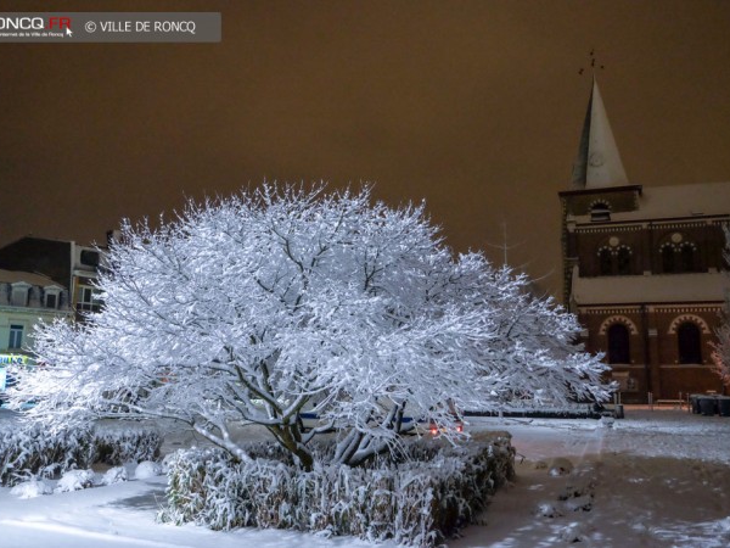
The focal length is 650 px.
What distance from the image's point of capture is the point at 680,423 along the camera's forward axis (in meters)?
27.4

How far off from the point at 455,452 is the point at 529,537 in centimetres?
247

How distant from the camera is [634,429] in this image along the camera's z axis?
24330mm

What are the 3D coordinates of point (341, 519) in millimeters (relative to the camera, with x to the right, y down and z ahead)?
(-325, 3354, 8856)

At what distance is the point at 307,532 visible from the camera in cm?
897

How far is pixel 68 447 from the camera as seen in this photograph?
44.4ft

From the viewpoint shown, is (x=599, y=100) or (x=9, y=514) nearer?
(x=9, y=514)

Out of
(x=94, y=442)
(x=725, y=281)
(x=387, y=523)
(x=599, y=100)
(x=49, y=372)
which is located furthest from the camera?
(x=599, y=100)

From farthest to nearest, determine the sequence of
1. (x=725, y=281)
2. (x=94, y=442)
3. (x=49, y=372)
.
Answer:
(x=725, y=281) > (x=94, y=442) > (x=49, y=372)

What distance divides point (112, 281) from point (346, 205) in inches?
176

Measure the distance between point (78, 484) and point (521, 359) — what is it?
8630 mm

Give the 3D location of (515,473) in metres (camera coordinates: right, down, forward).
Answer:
(3.26, 4.31, 13.99)

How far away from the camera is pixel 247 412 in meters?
10.5

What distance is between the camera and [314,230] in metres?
10.2

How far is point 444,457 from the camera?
10.6 meters

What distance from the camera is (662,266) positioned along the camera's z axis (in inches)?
1899

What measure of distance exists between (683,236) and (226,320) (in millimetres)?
47094

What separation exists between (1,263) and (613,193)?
161ft

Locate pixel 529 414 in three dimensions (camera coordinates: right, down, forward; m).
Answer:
(7.92, 6.75, 31.00)

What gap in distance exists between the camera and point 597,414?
2992 cm

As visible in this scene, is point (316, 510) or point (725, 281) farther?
point (725, 281)

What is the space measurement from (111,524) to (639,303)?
4144 cm

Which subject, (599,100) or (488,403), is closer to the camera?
(488,403)
